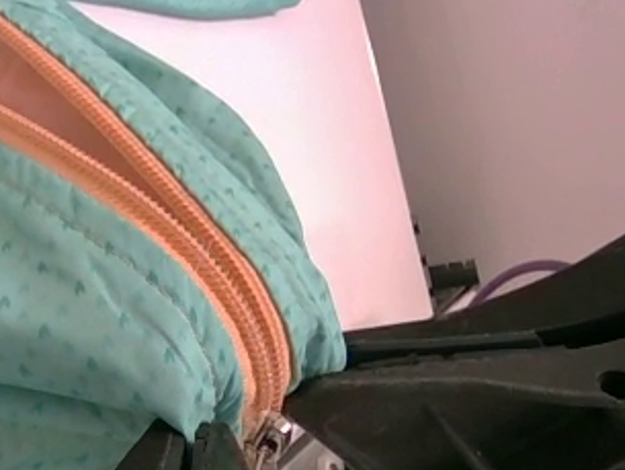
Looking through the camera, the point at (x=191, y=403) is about 6 in away.
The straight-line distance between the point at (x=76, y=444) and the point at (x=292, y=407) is 2 in.
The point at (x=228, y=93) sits 19 in from the camera.
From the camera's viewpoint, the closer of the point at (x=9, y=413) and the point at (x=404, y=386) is the point at (x=9, y=413).
